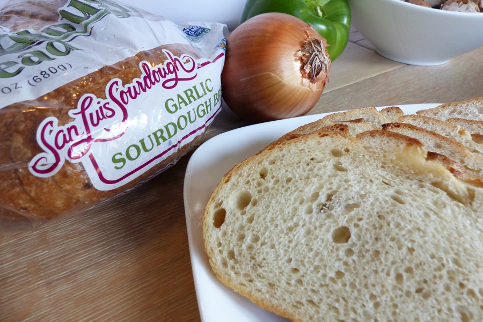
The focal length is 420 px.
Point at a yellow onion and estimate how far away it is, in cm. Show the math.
Location: (273, 68)
Endpoints: (234, 112), (311, 27)
Size in the image = sqrt((311 - 234)^2 + (112 - 27)^2) = 115 px
Actual size ≈ 9.0 cm
Depth = focal length * actual size / size in the image = 420 * 9.0 / 115 = 32.9 cm
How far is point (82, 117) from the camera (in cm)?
23.9
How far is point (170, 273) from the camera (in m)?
0.25
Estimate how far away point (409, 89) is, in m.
0.44
